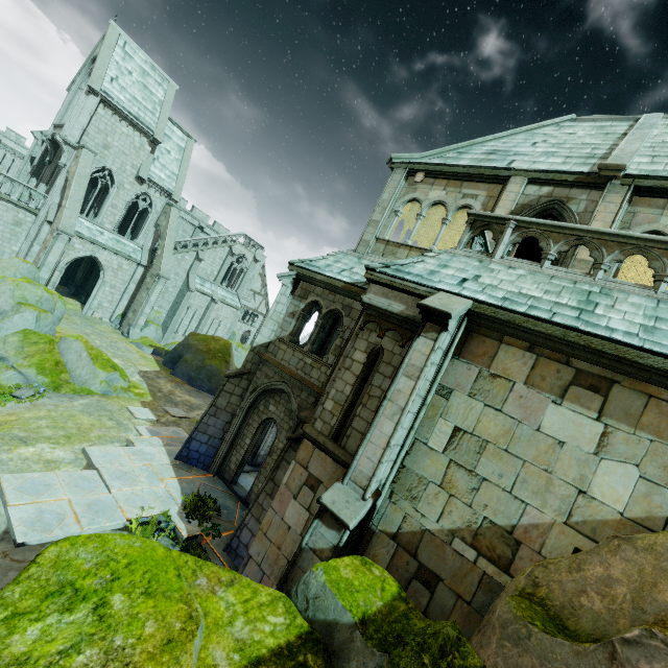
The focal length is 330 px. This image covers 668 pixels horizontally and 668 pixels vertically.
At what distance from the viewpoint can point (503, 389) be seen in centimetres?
638

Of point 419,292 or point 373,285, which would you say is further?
point 373,285

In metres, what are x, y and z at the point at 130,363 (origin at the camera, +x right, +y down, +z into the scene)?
(-13.01, 1.91, 21.41)

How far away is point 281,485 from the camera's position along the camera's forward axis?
8234 mm

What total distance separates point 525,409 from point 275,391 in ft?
27.6

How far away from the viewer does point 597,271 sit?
22.7 feet

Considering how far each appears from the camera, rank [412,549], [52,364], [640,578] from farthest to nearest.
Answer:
1. [52,364]
2. [412,549]
3. [640,578]

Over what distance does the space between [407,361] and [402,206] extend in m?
8.23

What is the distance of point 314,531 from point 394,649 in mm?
3886

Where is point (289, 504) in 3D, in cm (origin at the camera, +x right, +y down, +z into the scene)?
(-106, 408, 798)

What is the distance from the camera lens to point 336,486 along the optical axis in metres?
6.61

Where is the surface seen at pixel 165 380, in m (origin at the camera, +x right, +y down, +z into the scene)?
(-10.84, 2.99, 21.47)

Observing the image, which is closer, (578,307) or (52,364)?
(578,307)

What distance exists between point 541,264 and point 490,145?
344 inches

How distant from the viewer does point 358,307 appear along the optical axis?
1116cm

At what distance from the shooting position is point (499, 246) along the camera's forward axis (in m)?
8.00

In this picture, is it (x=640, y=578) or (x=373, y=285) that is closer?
(x=640, y=578)

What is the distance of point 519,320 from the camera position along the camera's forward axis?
628 centimetres

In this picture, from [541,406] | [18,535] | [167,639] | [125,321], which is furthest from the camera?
[125,321]

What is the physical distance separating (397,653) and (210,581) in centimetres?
170

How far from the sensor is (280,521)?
314 inches

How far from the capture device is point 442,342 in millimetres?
6570

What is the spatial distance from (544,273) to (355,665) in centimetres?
745
